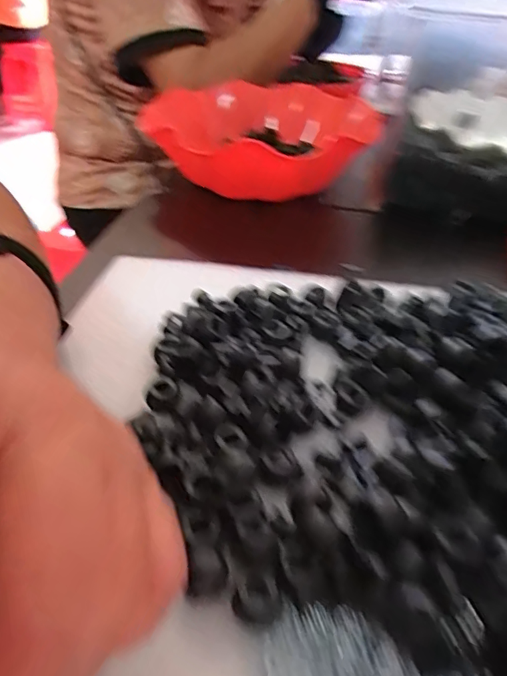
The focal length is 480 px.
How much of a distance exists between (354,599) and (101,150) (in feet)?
2.380

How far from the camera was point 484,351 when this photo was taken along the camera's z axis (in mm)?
241

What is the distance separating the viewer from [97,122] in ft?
2.300

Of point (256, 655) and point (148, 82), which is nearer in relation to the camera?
point (256, 655)

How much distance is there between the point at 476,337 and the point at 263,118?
400 millimetres

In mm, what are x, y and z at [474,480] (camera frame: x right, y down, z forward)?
(84, 55, 187)

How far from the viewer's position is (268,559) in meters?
0.168

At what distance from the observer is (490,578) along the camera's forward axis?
0.158 m

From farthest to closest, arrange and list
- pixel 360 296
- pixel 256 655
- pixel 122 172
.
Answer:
pixel 122 172 → pixel 360 296 → pixel 256 655

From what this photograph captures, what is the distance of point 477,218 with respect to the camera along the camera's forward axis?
16.16 inches

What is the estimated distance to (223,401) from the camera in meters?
0.222

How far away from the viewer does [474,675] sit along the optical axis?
149 mm

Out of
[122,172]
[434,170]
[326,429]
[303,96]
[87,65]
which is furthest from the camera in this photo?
[122,172]

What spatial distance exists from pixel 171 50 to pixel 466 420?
1.797ft

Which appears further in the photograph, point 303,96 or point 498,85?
point 498,85

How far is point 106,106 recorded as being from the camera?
2.264 ft

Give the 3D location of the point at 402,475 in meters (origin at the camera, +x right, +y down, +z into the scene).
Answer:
(0.059, 0.055, 0.193)

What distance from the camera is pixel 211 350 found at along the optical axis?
0.246 metres

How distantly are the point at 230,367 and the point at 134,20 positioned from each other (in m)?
0.512

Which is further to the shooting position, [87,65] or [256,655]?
[87,65]

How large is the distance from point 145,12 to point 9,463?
2.025 feet

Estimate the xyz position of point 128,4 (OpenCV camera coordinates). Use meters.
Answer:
(-0.144, -0.384, 0.549)

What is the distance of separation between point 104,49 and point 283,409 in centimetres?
62.3
